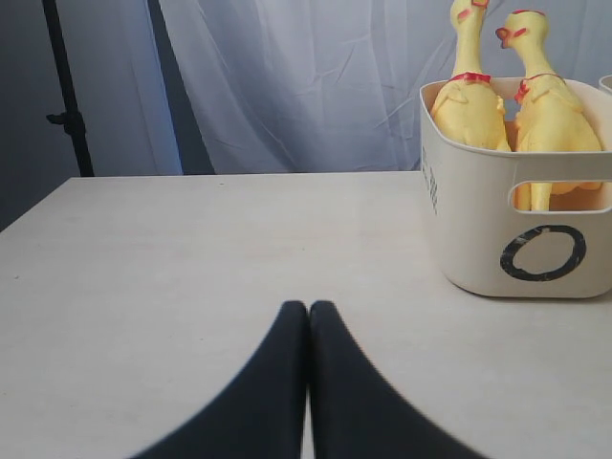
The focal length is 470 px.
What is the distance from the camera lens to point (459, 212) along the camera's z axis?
0.405 m

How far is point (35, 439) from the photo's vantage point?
1.061ft

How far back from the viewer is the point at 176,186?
0.684 metres

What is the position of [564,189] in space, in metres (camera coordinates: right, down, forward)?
(0.217, -0.015, 0.398)

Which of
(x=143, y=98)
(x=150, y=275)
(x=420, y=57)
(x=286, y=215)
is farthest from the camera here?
(x=143, y=98)

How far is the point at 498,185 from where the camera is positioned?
1.206ft

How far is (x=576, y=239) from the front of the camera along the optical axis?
382mm

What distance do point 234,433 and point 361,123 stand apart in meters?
0.799

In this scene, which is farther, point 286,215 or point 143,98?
point 143,98

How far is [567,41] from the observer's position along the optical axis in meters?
0.721

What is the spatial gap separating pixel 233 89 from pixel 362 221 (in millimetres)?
463

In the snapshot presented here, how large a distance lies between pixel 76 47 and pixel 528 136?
0.926m

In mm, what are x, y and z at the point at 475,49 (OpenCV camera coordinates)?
(195, -181, 542)

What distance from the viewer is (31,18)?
1.015 metres

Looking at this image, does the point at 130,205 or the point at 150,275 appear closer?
the point at 150,275

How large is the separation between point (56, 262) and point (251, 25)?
505mm

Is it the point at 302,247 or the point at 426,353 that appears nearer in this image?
the point at 426,353

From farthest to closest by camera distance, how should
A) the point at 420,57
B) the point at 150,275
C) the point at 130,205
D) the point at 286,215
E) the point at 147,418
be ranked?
1. the point at 420,57
2. the point at 130,205
3. the point at 286,215
4. the point at 150,275
5. the point at 147,418

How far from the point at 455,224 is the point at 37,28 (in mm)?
1014

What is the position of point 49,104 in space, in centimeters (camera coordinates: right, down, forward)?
(-59.7, -24.2, 111.1)

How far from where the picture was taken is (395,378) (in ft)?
1.164

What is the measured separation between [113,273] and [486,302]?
0.370 metres

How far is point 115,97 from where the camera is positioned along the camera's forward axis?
1.055 m
